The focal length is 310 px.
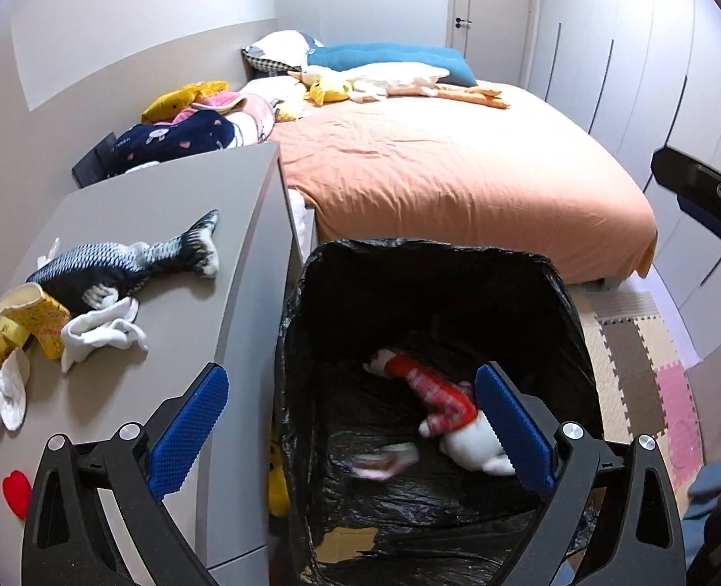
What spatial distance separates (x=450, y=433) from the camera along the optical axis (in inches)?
14.77

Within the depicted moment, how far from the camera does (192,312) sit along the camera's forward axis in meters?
0.220

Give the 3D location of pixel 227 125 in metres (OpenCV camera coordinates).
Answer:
(-0.288, -0.363, 0.548)

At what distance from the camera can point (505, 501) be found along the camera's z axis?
1.086ft

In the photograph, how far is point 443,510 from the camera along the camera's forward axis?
347 millimetres

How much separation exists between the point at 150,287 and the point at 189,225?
85mm

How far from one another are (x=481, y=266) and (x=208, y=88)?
891 mm

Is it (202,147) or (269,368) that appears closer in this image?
(269,368)

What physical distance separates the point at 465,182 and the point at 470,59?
2.484 metres

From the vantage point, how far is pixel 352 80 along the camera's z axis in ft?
4.193

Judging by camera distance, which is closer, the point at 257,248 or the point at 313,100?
the point at 257,248

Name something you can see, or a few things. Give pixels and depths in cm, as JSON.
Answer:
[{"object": "red plaid shirt", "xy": [444, 421], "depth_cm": 37.6}]

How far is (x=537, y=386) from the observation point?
1.190ft

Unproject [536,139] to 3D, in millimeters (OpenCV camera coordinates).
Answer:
(778, -669, 1061)

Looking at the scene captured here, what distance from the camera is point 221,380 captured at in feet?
0.339

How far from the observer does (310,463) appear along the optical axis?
31.8cm

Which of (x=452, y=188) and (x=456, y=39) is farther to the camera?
(x=456, y=39)

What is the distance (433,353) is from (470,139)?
0.923 m
